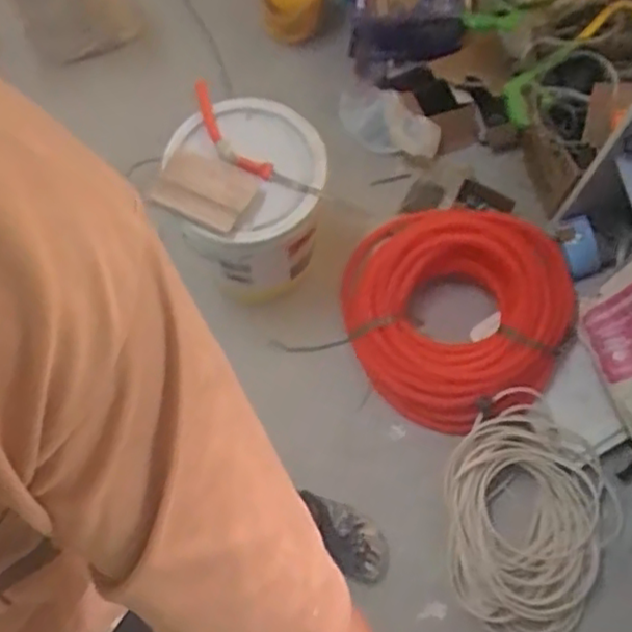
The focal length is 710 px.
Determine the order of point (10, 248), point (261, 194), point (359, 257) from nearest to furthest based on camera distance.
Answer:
point (10, 248) < point (261, 194) < point (359, 257)

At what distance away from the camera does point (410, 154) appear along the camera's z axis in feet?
5.337

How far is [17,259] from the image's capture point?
21.1 centimetres

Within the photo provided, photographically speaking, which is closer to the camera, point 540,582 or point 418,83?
point 540,582

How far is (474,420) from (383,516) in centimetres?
26.4

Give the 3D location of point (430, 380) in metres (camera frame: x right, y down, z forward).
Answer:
(0.235, 0.133, 1.453)

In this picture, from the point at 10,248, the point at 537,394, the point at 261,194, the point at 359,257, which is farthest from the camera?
the point at 359,257

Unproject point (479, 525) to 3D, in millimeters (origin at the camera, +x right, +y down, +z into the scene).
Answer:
(314, 402, 1364)

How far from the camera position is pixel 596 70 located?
127.3cm

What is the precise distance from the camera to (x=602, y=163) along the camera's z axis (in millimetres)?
1309

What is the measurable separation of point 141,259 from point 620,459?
1337 mm

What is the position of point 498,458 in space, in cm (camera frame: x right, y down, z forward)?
(35.5, 27.8, 138.1)

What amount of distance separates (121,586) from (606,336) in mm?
1148

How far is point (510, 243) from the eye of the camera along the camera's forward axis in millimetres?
1438

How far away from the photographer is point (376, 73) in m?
1.694

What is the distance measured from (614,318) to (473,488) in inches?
16.43

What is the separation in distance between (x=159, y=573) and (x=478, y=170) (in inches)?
56.57

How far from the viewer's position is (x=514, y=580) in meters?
1.334

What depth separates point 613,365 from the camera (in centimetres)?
129.2

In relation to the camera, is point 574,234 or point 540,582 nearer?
point 540,582

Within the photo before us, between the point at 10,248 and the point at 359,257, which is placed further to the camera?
the point at 359,257

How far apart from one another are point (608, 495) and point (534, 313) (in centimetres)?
38.8

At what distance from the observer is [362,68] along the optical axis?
163.0 cm
